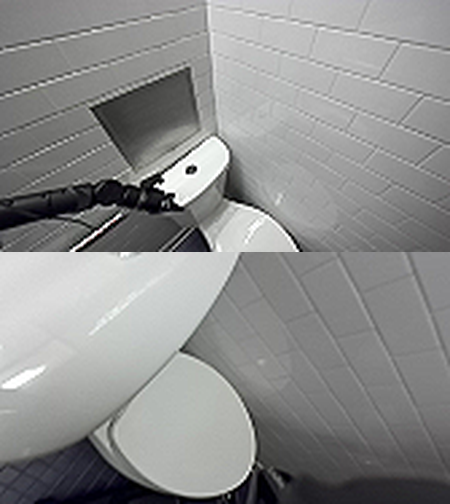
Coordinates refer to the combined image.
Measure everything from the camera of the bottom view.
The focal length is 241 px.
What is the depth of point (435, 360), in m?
0.43
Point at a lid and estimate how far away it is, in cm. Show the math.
Location: (188, 427)
Endpoints: (141, 482), (234, 394)
Size in pixels = √((234 − 141)² + (482 − 394)²) = 128 px
Actual size ≈ 37.0 cm
Depth = focal length × actual size / size in pixels = 241 × 37.0 / 128 = 69.7 cm
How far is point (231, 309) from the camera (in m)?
0.57
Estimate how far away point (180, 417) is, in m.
0.67
